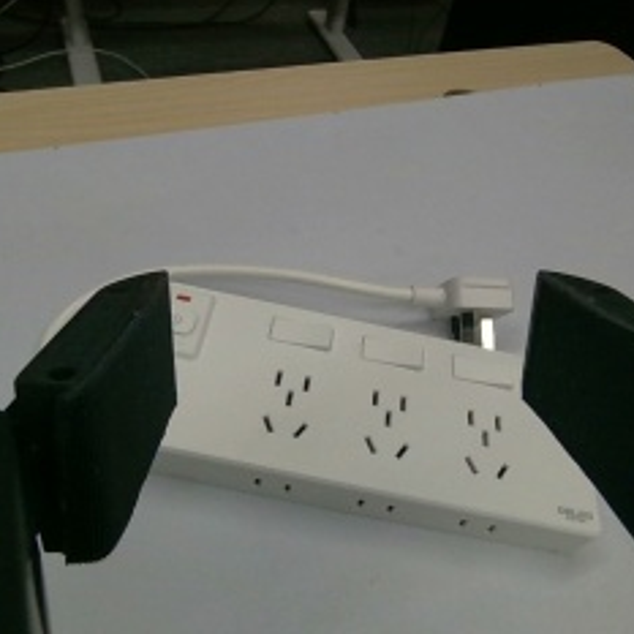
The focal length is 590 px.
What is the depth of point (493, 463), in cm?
25.3
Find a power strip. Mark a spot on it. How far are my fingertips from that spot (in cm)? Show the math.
Where the fingertips would meet: at (365, 318), depth ≈ 11.2 cm
Power strip: at (355, 417), depth ≈ 25.7 cm
Ahead = object depth - fingertip depth = 25.7 - 11.2 = 14.5 cm
Right of the fingertips ≈ 0.8 cm
Down from the fingertips ≈ 4.6 cm
Total distance = √(ahead² + right² + down²) = √(14.5² + 0.8² + 4.6²) = 15.2 cm
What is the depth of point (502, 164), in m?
0.43
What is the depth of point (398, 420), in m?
0.26
